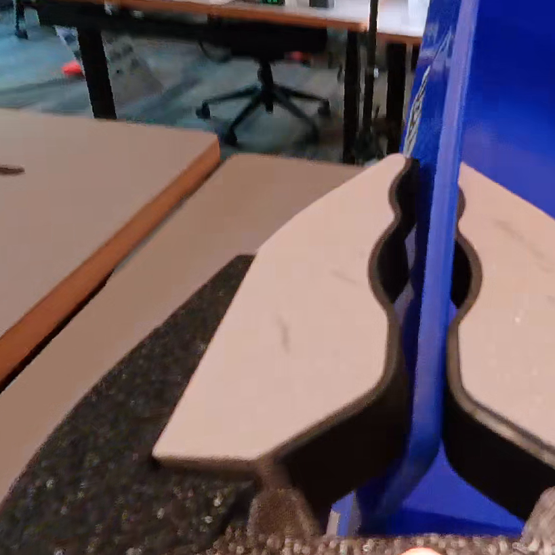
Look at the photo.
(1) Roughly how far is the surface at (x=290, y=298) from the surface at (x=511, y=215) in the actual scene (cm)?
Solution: 4.4 centimetres
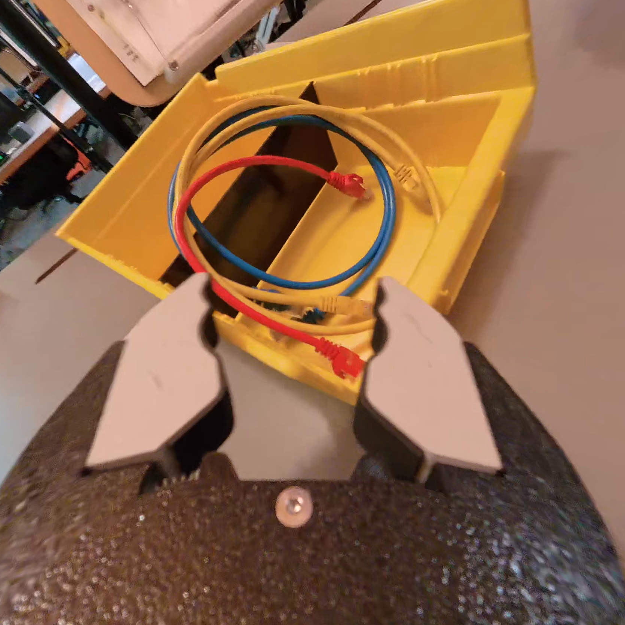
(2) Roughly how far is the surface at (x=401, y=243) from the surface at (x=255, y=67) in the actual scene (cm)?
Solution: 19.1 centimetres
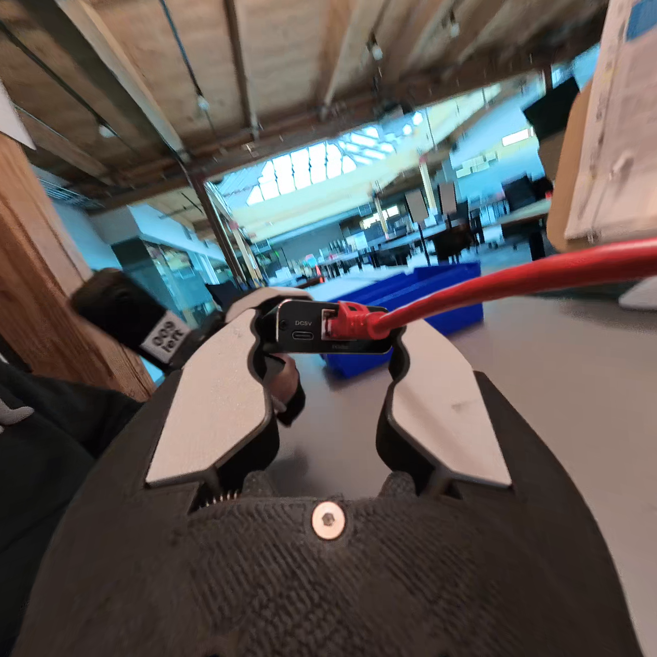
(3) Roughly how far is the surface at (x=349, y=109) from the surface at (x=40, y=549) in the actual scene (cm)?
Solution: 628.4 centimetres
